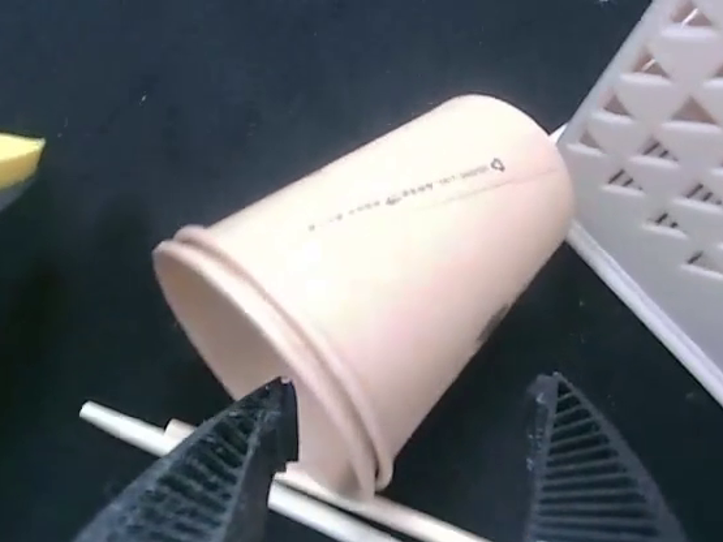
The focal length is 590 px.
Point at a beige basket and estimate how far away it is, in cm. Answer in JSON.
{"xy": [675, 170], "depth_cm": 15.5}
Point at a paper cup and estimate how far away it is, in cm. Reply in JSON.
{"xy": [375, 274], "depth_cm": 12.2}
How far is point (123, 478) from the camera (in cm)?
16.1
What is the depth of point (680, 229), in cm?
16.3
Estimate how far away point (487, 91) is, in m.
0.20
